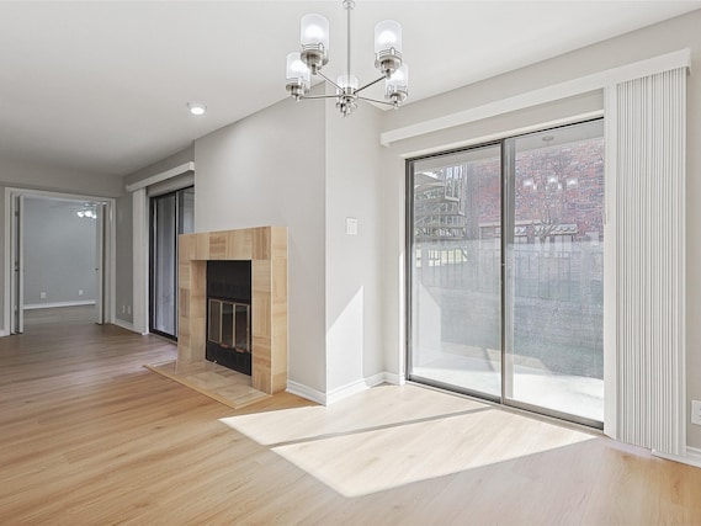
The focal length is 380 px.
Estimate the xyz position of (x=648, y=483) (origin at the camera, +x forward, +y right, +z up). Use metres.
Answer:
(1.89, 1.52, -1.12)

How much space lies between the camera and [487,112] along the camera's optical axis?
9.21 feet

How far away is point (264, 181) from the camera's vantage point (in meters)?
3.57

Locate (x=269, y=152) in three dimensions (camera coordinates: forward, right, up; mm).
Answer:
(3533, -739, 1015)

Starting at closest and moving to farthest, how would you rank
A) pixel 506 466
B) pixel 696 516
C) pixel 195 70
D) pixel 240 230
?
1. pixel 696 516
2. pixel 506 466
3. pixel 195 70
4. pixel 240 230

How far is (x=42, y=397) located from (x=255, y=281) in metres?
1.96

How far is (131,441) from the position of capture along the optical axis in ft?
8.07

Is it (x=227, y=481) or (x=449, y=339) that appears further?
(x=449, y=339)

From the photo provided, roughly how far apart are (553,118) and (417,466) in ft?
7.83

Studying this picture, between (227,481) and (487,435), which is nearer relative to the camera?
(227,481)

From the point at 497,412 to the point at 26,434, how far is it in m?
3.22

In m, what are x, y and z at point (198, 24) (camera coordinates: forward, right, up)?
(2.33, -0.90, 1.43)

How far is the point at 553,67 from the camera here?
2554 mm

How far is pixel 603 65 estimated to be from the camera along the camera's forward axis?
2353 mm

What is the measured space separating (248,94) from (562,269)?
2.86 meters

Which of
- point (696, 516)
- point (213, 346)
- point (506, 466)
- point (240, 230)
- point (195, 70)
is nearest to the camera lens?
point (696, 516)

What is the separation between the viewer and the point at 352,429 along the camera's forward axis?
8.51 ft

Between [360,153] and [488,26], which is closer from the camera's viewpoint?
[488,26]

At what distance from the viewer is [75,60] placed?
2.79m

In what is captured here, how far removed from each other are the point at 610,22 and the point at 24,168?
23.1 ft

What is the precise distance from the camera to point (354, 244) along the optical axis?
10.7 ft

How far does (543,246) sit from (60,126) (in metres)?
4.85

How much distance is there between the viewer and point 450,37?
7.88ft
